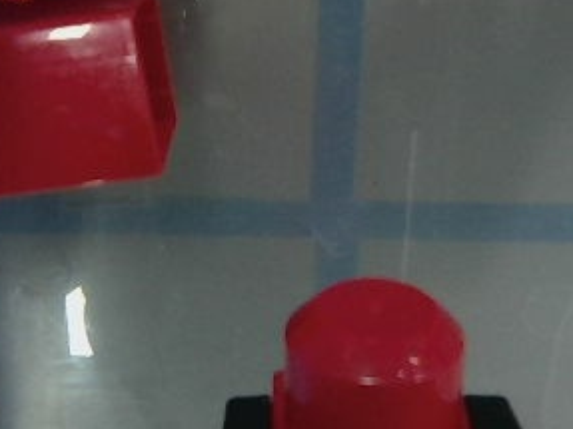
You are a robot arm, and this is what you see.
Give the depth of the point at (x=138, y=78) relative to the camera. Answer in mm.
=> About 160 mm from the camera.
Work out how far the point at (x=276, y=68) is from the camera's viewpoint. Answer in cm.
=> Roughly 19.8 cm.
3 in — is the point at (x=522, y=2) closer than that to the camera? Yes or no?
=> No.
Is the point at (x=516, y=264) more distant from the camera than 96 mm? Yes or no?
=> Yes.
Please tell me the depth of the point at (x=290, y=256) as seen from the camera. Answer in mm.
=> It's roughly 216 mm from the lens.
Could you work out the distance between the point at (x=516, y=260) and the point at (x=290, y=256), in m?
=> roughly 0.053 m
